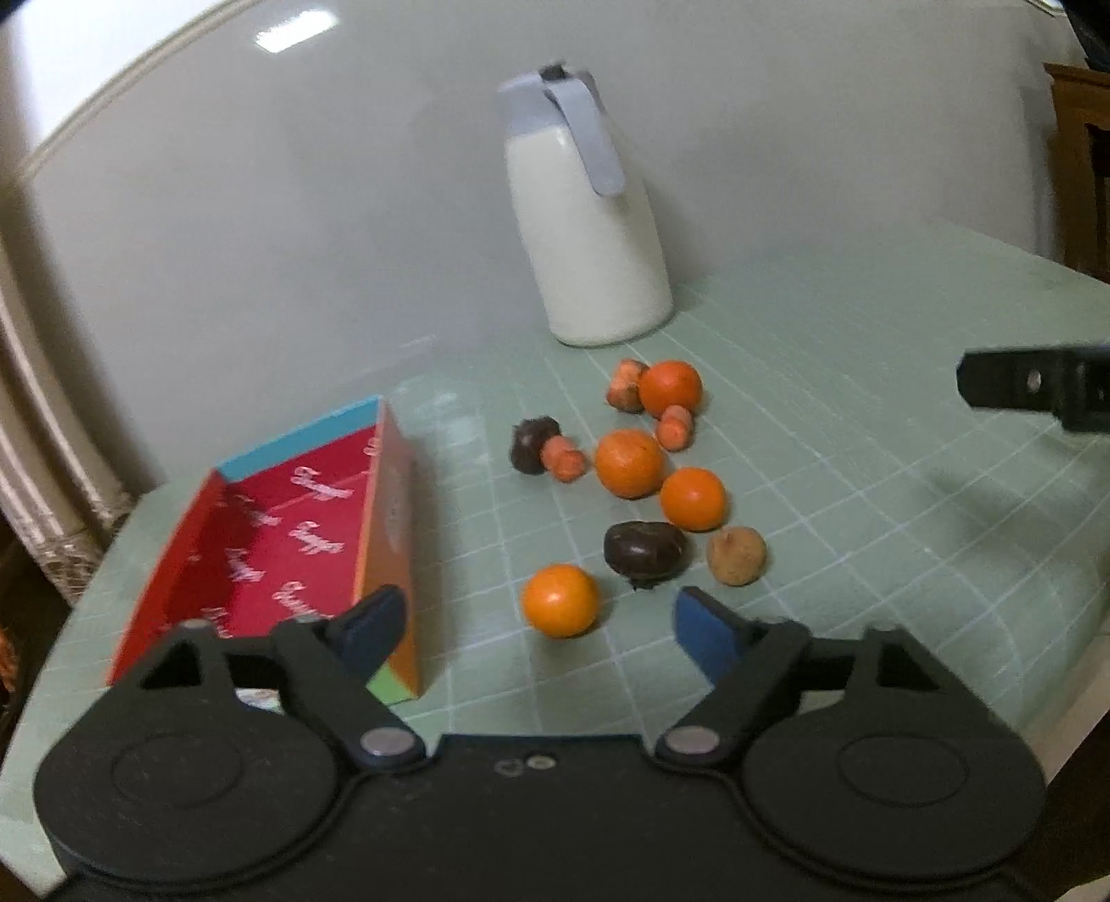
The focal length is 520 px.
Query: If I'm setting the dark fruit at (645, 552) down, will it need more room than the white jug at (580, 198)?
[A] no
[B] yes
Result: [A] no
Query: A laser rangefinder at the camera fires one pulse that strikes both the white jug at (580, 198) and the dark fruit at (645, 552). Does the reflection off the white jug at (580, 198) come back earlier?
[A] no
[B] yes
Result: [A] no
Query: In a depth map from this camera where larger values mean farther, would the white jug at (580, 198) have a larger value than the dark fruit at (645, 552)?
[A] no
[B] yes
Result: [B] yes
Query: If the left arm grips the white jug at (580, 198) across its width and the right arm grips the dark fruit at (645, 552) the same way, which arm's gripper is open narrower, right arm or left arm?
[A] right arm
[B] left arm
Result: [A] right arm
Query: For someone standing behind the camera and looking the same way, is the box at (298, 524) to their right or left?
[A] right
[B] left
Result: [B] left
